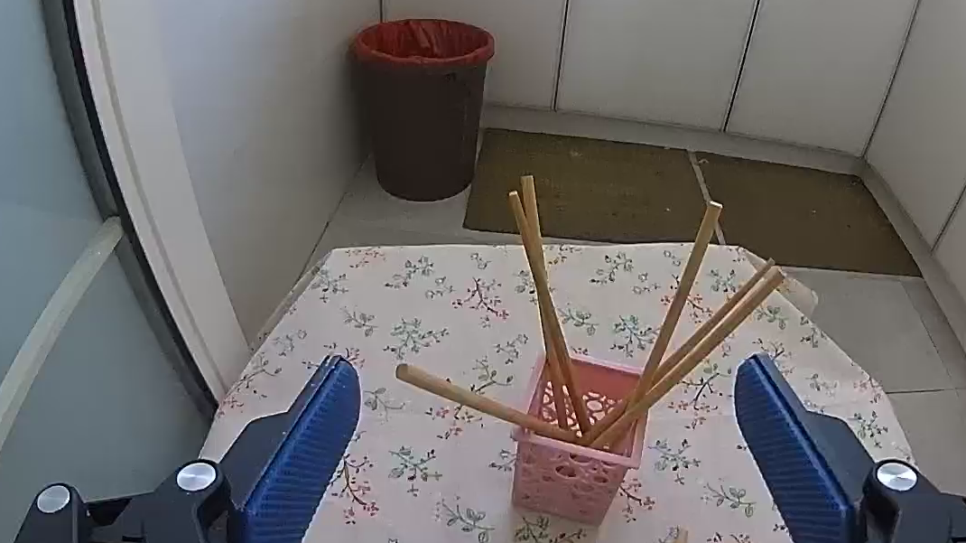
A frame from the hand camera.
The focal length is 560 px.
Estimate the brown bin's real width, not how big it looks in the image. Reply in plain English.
The brown bin has a width of 0.223 metres.
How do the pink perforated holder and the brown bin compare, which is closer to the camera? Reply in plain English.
In this photo, of the pink perforated holder and the brown bin, the one closer to the camera is the pink perforated holder.
